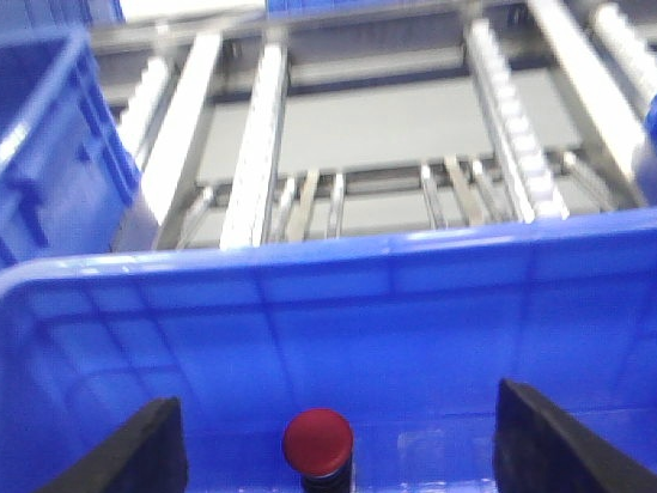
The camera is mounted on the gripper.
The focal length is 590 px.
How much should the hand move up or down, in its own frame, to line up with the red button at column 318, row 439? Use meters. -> down: 0.126 m
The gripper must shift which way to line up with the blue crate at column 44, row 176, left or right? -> left
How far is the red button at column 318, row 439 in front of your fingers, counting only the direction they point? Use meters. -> roughly 0.171 m
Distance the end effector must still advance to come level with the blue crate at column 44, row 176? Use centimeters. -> roughly 34.1 cm
